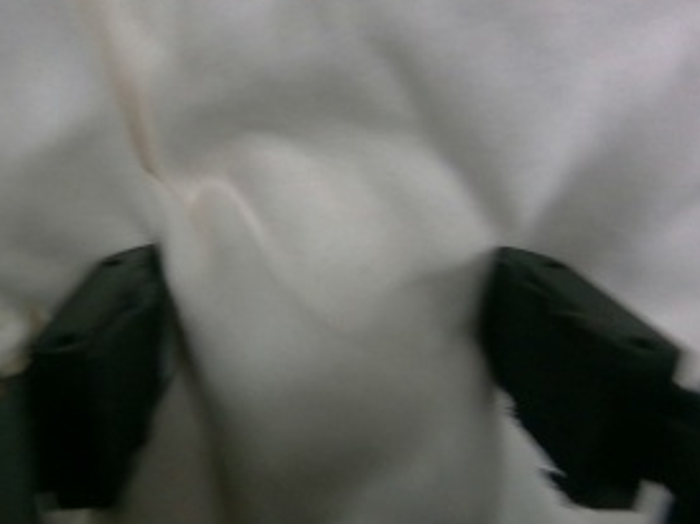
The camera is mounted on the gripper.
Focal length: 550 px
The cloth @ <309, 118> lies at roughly 3.7 in from the camera.
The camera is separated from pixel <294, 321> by 3.7 in.
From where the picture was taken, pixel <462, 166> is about 3.9 in away.
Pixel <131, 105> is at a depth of 3.6 in.
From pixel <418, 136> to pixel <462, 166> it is 0.4 in.
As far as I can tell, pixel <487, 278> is 4.0 in from the camera.
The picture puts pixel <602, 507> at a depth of 3.1 in.
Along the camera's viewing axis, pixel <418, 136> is 3.8 in out.
